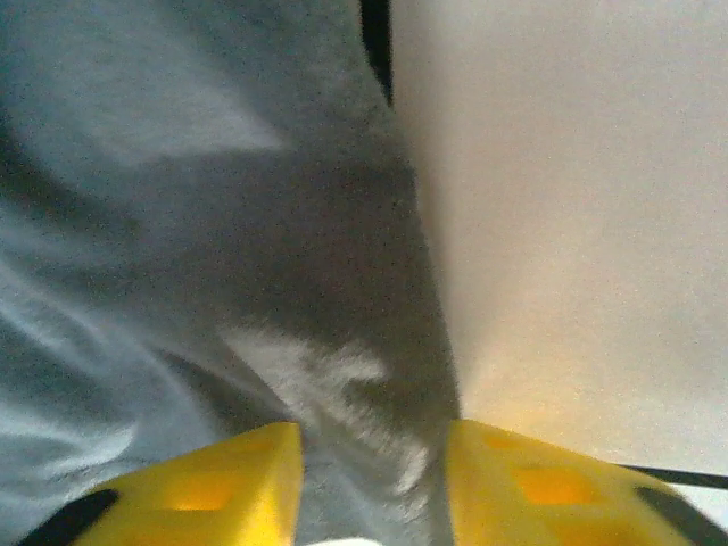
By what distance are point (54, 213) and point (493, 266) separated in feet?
0.258

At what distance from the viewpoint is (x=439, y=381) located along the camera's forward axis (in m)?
0.086

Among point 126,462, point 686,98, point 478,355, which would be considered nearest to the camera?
point 686,98

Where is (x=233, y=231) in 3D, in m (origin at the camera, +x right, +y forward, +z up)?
(-0.023, 0.080, 0.008)

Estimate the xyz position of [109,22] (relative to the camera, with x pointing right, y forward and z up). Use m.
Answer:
(-0.039, 0.068, 0.039)

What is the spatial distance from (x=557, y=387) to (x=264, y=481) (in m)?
0.054

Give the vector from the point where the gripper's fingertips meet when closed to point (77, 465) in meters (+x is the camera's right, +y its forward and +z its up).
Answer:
(-0.075, 0.020, -0.013)

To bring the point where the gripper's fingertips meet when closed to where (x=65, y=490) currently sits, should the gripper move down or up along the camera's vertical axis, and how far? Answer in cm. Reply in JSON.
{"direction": "down", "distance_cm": 2.3}

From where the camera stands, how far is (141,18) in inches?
2.66

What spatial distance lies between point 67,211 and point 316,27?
2.21 inches

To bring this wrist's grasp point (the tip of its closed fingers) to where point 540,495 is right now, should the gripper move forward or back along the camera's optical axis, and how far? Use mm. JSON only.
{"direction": "back", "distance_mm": 22}

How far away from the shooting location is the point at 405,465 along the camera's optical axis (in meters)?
0.091

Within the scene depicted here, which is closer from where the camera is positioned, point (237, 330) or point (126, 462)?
point (237, 330)

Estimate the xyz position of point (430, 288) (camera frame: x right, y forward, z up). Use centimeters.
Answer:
(1.2, 7.8, -0.2)

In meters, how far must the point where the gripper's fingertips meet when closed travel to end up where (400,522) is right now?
0.020

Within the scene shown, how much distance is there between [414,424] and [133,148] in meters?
0.072

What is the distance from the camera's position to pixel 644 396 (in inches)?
3.16

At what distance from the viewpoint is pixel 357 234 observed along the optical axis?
0.247 feet

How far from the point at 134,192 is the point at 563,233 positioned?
2.87 inches

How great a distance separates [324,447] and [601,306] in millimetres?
59

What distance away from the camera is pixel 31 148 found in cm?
7.8

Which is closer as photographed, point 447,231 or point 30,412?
point 447,231

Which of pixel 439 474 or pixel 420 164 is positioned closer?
pixel 420 164

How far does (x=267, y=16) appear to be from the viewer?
2.49 inches

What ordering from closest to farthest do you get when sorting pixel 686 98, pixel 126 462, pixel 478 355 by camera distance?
pixel 686 98
pixel 478 355
pixel 126 462

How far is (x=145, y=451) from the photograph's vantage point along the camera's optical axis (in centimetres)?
10.6

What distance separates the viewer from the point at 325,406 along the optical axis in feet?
0.285
